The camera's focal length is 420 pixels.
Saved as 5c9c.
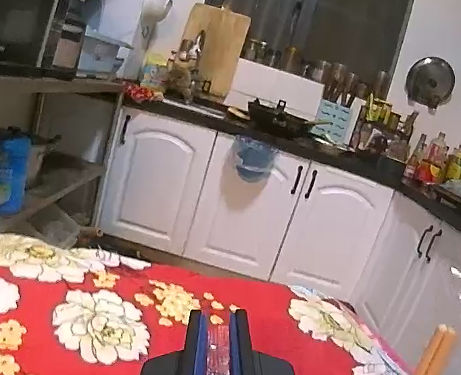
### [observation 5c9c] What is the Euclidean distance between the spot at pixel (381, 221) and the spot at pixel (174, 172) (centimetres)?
93 cm

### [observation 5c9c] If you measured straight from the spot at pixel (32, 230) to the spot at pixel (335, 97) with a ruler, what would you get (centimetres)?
169 cm

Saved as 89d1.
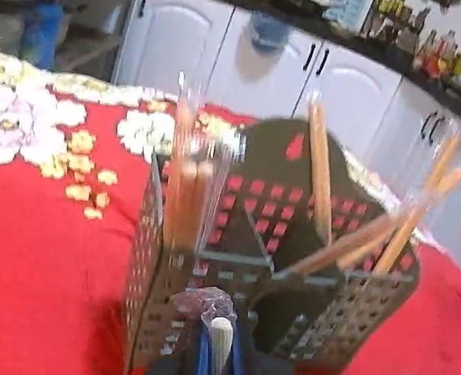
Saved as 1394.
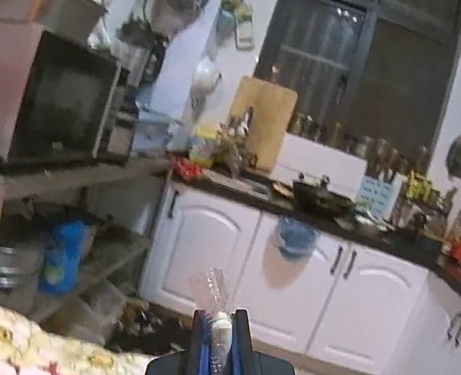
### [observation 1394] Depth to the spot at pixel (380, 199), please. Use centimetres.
222 cm

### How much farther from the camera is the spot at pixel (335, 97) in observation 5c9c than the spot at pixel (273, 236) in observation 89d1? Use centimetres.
193 cm

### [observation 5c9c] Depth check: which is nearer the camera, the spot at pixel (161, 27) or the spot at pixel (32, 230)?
The spot at pixel (32, 230)

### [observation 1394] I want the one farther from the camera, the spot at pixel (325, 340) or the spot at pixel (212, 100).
The spot at pixel (212, 100)

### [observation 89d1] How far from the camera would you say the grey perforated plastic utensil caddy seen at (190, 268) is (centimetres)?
20 cm

